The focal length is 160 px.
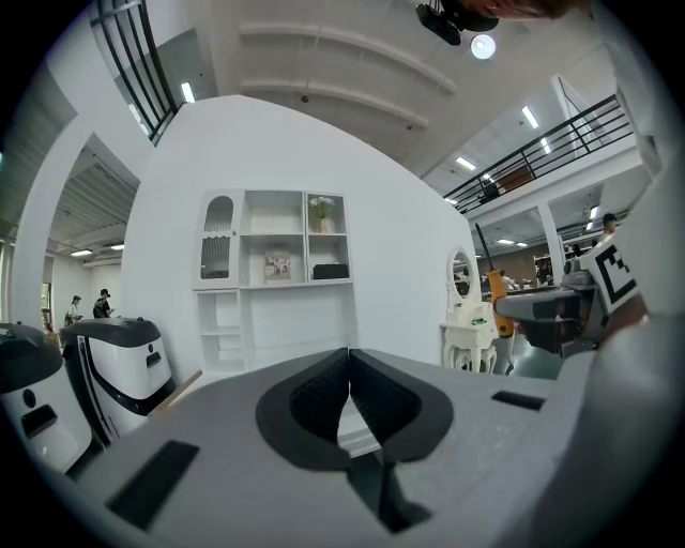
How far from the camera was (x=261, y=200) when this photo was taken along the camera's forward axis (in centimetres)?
102.8

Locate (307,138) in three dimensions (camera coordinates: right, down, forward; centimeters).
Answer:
(-36.2, -132.1, 130.9)

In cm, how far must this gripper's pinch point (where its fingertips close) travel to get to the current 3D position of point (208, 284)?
100.1

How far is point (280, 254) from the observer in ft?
3.489

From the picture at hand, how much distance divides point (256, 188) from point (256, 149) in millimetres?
623

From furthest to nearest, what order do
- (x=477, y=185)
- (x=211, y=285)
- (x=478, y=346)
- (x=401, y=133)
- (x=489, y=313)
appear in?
(x=401, y=133) → (x=477, y=185) → (x=489, y=313) → (x=478, y=346) → (x=211, y=285)

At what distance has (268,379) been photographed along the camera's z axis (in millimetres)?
67

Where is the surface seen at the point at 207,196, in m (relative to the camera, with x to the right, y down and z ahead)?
(-0.874, -0.483, 0.790)

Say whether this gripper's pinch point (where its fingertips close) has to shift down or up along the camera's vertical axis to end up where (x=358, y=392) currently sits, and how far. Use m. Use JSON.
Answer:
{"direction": "down", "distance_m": 0.028}

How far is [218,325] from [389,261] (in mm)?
1425

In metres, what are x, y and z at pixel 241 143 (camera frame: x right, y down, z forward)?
(-0.933, -1.163, 1.086)

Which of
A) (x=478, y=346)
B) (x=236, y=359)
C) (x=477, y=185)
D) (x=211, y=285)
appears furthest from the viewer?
(x=477, y=185)

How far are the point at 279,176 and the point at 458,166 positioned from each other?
19.189ft

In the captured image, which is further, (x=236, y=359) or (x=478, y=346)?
(x=478, y=346)

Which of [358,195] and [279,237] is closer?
[279,237]

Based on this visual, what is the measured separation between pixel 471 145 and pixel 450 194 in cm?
162.2

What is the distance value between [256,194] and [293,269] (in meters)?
0.583

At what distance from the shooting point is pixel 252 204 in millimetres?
1050

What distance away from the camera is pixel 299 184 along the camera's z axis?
120.4 cm

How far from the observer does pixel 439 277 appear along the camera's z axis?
1.580 m

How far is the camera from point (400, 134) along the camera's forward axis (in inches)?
144.72

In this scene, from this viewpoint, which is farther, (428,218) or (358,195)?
(428,218)

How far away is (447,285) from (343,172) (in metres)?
1.597

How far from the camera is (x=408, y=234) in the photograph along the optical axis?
149.9cm

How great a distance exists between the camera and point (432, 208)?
1717 mm

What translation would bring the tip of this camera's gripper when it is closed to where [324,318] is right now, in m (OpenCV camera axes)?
(-0.154, 0.295, 1.067)

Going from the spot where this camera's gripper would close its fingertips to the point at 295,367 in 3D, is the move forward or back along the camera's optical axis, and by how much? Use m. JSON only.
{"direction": "back", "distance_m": 0.030}
